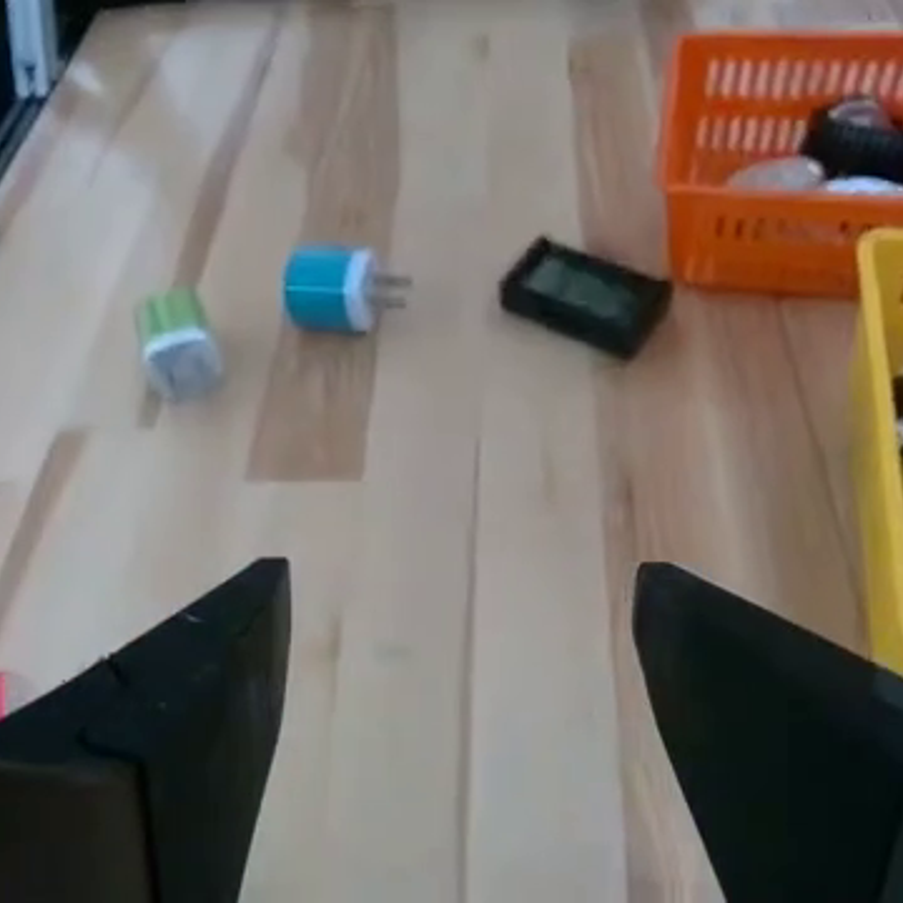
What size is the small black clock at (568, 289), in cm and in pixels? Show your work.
Real size ≈ 6.4 cm
Edge pixels: (516, 268), (656, 324)
Apparent size = √((656 − 516)² + (324 − 268)²) = 151 px
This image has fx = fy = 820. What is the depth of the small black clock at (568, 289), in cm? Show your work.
Depth = focal length × real size ÷ apparent size = 820 × 6.4 ÷ 151 = 34.8 cm
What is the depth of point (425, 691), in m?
0.256
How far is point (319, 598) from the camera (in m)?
0.280
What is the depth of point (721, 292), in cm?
33.9
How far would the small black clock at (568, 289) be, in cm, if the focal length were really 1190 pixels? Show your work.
Depth = focal length × real size ÷ apparent size = 1190 × 6.4 ÷ 151 = 50.4 cm
